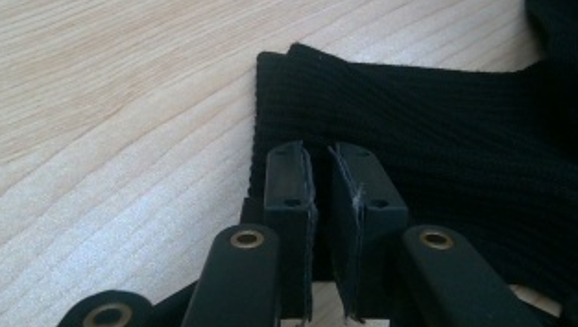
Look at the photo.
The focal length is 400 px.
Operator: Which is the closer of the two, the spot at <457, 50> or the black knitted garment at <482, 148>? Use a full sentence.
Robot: Between the spot at <457, 50> and the black knitted garment at <482, 148>, the one closer to the camera is the black knitted garment at <482, 148>.
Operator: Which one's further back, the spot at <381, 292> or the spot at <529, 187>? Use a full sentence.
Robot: Measured from the camera, the farther of the spot at <381, 292> and the spot at <529, 187> is the spot at <529, 187>.
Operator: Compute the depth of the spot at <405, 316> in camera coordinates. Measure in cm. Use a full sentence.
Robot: Relative to the camera, the spot at <405, 316> sits at a depth of 7.1 cm.
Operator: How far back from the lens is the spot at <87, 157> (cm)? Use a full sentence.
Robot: In camera coordinates, the spot at <87, 157> has a depth of 12.6 cm.
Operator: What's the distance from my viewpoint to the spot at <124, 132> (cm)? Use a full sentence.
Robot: The camera's distance to the spot at <124, 132> comes out to 13.1 cm.
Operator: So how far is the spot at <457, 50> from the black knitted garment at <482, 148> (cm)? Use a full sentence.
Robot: The vector from the spot at <457, 50> to the black knitted garment at <482, 148> has a length of 5.3 cm.
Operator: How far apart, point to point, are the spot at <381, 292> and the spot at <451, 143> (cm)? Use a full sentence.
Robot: Between the spot at <381, 292> and the spot at <451, 143>, the distance is 5.8 cm.
